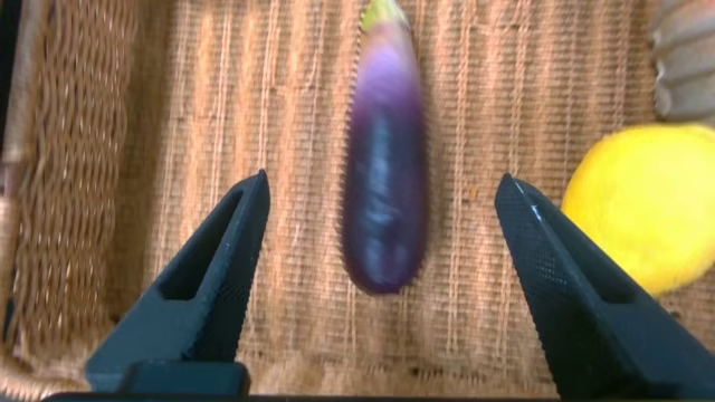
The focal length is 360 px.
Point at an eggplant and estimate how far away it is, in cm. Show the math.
Location: (384, 178)
Edge pixels: (347, 146), (425, 149)
Span in the image = sqrt((425 - 347)^2 + (149 - 146)^2) = 78 px
Real span ≈ 3.9 cm
Distance = focal length * real span / span in the image = 360 * 3.9 / 78 = 18.0 cm
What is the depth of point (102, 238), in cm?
20.4
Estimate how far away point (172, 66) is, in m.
0.222
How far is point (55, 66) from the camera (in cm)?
17.5
